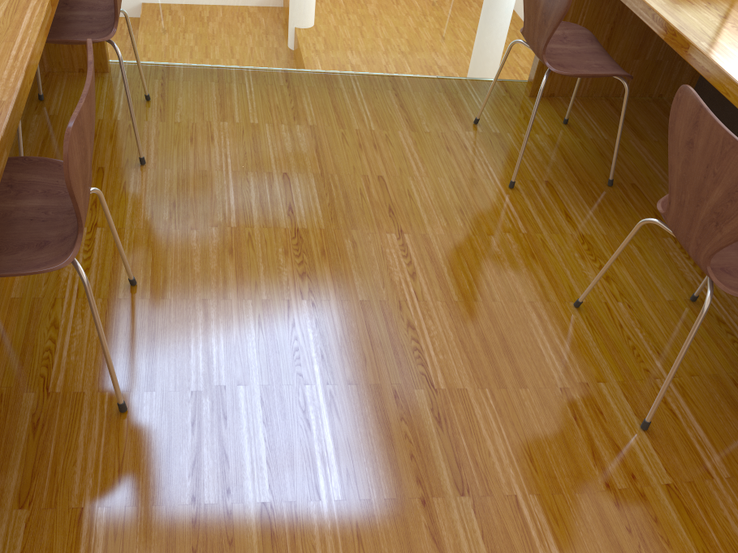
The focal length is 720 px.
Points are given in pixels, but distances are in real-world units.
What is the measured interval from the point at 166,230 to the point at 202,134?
1.74ft

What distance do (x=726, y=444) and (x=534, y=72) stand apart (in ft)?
5.47

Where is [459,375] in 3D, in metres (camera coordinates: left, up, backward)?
(-0.22, -0.24, -1.77)

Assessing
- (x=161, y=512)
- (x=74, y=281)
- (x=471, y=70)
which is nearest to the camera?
(x=161, y=512)

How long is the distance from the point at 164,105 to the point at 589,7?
1605 millimetres

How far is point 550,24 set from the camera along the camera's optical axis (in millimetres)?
2134

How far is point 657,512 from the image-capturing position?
1548mm

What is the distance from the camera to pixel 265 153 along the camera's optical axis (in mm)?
2401

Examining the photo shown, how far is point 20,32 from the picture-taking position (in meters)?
1.56

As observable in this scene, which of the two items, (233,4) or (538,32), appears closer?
(538,32)

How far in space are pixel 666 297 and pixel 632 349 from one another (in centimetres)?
26

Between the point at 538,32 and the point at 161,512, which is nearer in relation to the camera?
the point at 161,512

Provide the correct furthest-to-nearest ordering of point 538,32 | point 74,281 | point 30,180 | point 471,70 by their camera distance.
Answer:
point 471,70 > point 538,32 > point 74,281 > point 30,180

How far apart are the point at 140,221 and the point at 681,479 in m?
1.56

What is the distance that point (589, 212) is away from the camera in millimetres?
2350

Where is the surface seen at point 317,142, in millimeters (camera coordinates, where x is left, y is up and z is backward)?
(177, 465, -2488)

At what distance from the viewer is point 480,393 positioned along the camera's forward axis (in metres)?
1.74

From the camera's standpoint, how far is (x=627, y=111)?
2.91m

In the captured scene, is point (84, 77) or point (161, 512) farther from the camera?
point (84, 77)

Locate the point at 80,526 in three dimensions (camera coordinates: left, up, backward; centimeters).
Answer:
(56, -48, -138)

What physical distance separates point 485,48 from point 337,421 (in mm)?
1839

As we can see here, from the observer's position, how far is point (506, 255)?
214 centimetres

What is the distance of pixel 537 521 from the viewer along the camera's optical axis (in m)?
1.50
